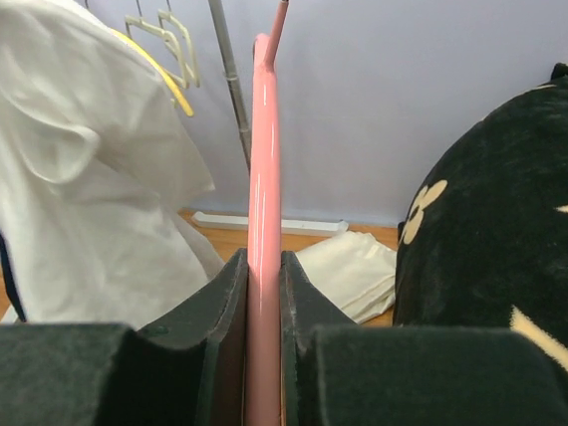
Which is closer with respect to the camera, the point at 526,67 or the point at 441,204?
the point at 441,204

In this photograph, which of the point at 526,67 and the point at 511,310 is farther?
the point at 526,67

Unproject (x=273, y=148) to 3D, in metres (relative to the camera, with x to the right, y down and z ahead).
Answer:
(-0.004, -0.024, 0.147)

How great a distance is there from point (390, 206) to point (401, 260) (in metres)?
0.38

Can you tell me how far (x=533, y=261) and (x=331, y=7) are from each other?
0.59 meters

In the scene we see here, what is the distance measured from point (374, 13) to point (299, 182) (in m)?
0.39

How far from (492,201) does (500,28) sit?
16.52 inches

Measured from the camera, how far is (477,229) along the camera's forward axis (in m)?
0.35

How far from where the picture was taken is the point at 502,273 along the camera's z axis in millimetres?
288

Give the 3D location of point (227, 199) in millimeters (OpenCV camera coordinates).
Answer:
(-146, -35, 1008)

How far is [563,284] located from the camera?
250mm

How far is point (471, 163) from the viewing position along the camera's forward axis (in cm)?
46.1

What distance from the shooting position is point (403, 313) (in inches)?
15.80

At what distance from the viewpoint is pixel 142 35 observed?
0.84m

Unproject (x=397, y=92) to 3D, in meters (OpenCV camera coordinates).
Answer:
(0.215, -0.230, 0.733)

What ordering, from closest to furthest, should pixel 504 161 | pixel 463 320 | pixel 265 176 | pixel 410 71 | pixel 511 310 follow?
pixel 265 176, pixel 511 310, pixel 463 320, pixel 504 161, pixel 410 71

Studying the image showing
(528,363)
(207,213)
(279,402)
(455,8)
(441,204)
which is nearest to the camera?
(528,363)

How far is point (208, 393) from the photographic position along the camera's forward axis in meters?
0.06

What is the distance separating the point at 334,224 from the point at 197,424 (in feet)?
2.61

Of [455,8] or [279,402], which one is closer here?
[279,402]

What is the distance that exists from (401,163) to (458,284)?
52.3 cm

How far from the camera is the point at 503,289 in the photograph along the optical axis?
27.7 cm

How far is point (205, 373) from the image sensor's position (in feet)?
0.20
